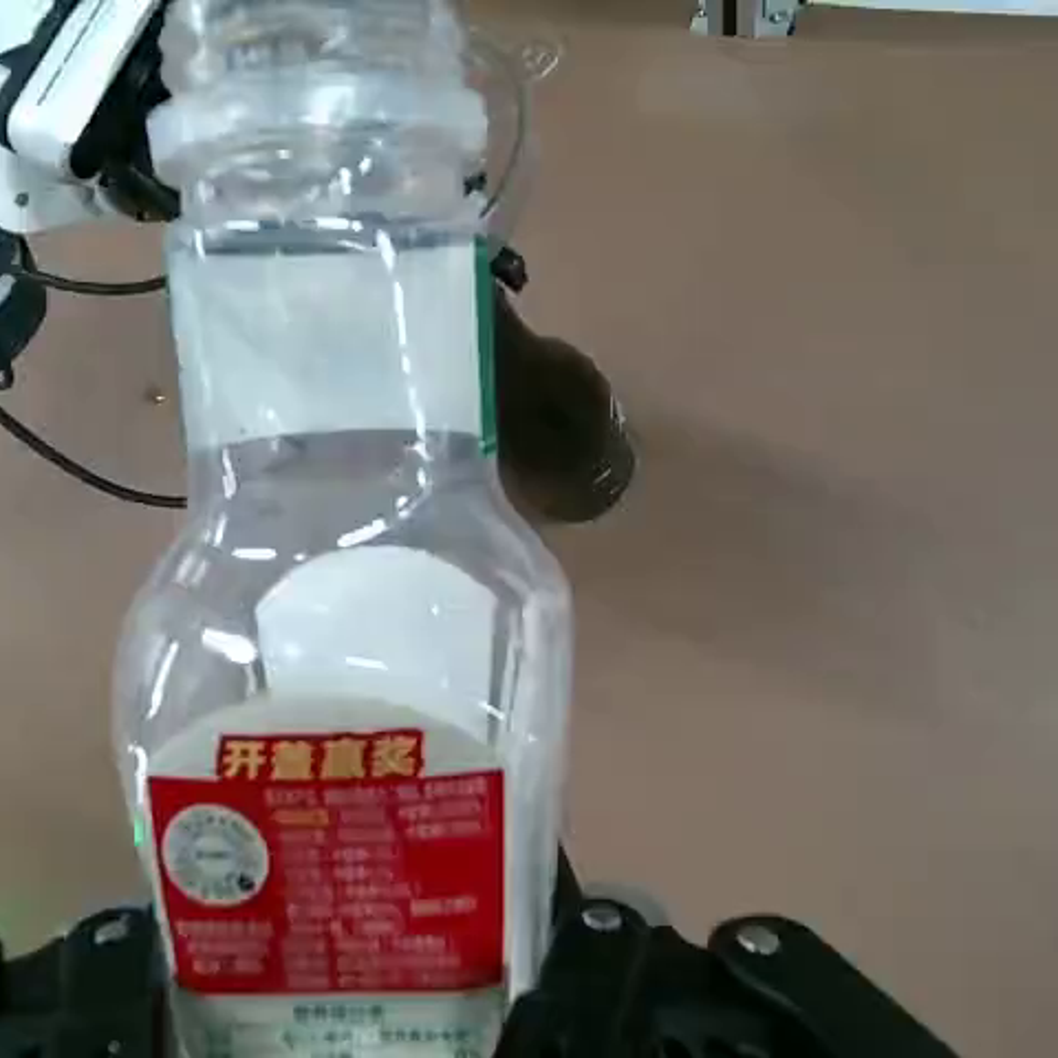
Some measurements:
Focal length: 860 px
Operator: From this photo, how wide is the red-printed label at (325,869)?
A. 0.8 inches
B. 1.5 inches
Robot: B.
